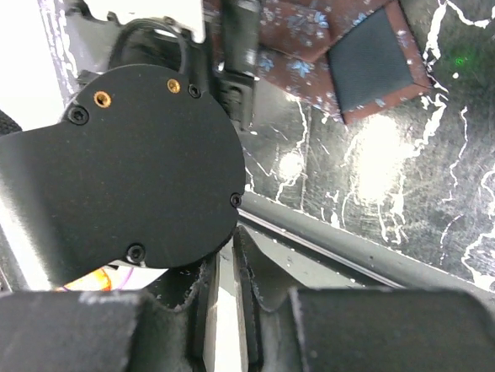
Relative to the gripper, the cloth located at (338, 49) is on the right.
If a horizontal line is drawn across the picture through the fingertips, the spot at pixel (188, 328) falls below it.
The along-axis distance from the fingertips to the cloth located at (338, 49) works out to 13.5 cm.
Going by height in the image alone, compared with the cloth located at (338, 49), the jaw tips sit lower.
